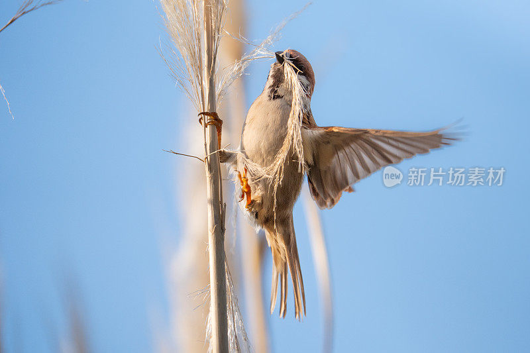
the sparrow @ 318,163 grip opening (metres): 0.059
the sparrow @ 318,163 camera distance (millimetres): 355
